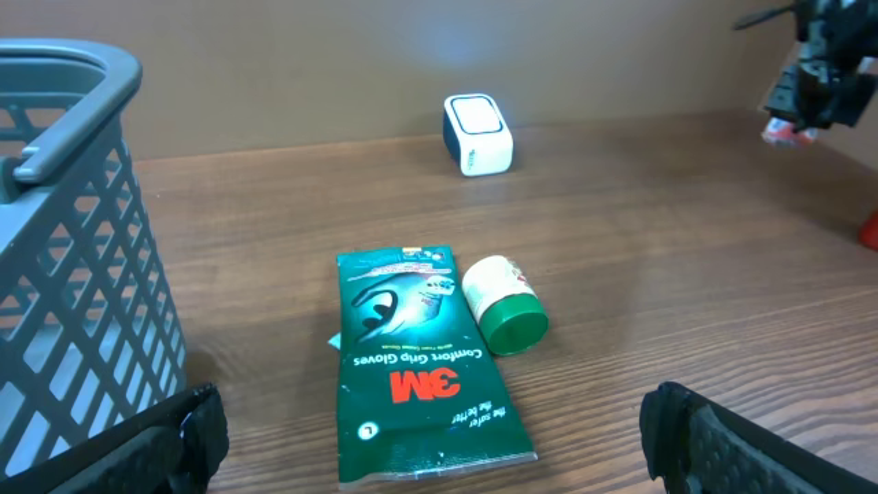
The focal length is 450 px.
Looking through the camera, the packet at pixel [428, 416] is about 34.0 cm away.
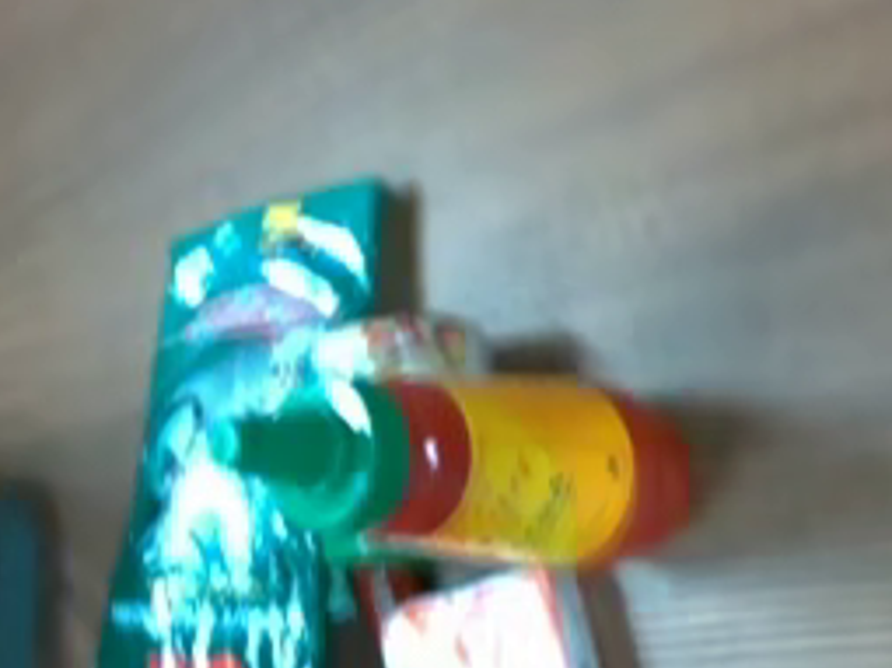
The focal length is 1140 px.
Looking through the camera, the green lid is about 27.5 cm away.
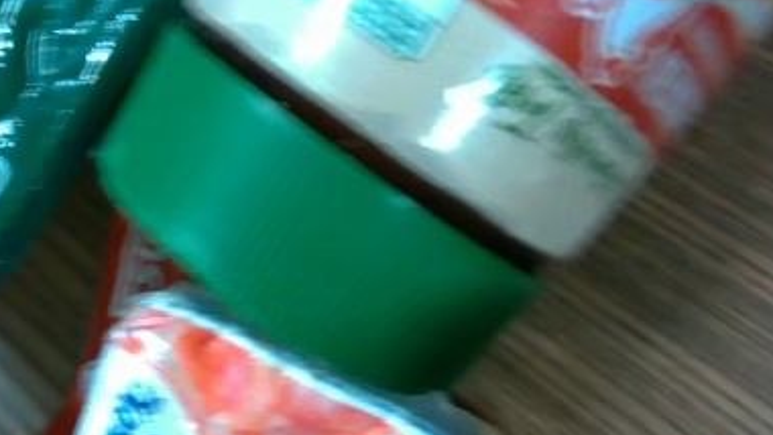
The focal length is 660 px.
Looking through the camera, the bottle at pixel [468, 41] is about 6.8 cm away.
